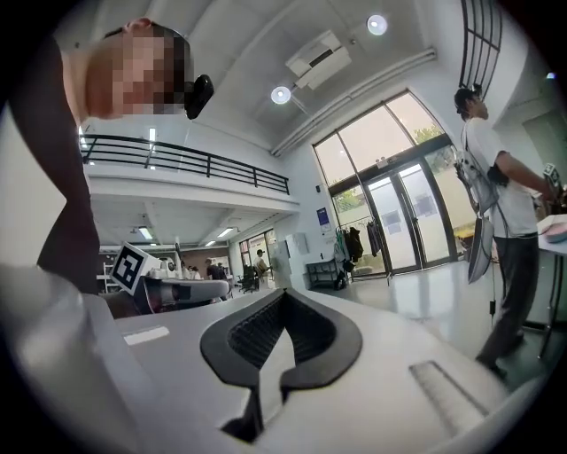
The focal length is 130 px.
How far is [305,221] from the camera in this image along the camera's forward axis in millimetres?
4027

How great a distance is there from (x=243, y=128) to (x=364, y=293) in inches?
221.83

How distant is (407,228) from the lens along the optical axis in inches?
95.24

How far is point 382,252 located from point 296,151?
4.050m

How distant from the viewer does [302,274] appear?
11.329 feet

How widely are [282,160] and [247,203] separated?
275.7 cm

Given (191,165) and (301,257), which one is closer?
(191,165)

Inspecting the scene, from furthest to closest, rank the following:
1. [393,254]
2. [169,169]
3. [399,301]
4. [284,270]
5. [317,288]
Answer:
[284,270] > [317,288] > [393,254] > [169,169] > [399,301]

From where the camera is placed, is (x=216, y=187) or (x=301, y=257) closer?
(x=216, y=187)

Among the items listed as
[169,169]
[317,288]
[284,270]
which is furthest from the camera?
[284,270]

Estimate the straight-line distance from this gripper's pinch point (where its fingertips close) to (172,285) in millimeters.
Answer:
163

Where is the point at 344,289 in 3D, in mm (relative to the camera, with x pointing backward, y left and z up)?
(-2820, -1379, -1534)

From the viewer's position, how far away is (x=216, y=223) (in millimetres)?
4020

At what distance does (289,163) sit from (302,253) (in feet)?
10.147

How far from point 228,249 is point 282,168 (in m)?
4.280

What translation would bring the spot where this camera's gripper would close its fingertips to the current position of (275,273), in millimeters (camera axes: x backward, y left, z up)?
(-4170, 309, -1581)

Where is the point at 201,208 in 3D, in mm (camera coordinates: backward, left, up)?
(-3025, 2104, 388)

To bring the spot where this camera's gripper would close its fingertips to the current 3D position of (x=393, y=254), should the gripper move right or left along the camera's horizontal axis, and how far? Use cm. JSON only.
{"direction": "right", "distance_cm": 255.3}

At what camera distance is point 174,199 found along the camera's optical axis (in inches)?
75.80

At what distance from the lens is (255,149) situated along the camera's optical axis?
13.219 feet

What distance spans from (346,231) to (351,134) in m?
2.875

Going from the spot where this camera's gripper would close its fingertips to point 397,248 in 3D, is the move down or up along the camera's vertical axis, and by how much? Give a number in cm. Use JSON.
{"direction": "down", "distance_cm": 51.6}

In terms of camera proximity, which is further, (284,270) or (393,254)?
(284,270)

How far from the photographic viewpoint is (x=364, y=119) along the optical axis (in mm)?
2930

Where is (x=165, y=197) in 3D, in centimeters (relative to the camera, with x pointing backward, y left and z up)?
(-177.1, 201.0, 45.2)

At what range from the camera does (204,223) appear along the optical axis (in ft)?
12.767

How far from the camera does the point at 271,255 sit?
4.469m
